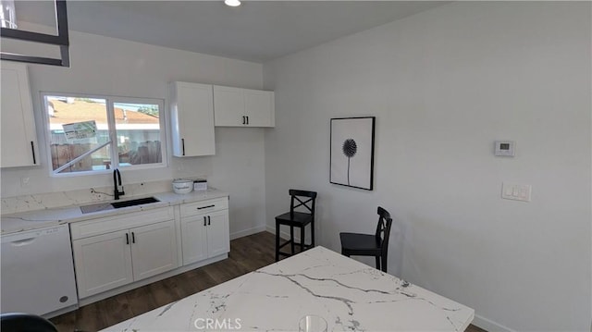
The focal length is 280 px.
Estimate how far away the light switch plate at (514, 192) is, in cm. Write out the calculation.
Edge pixels: (501, 190), (531, 194)
Actual size ≈ 22.1 cm
Size in pixels = √((531 - 501)² + (194 - 190)²) = 30 px
Distance from the camera = focal length × actual size / size in pixels = 280 × 22.1 / 30 = 206.3 cm
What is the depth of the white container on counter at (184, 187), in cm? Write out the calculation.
Edge pixels: (172, 186), (193, 186)
Actual size ≈ 26.0 cm
Size in pixels = 193 - 172 = 21 px
Distance from the camera = focal length × actual size / size in pixels = 280 × 26.0 / 21 = 346.7 cm
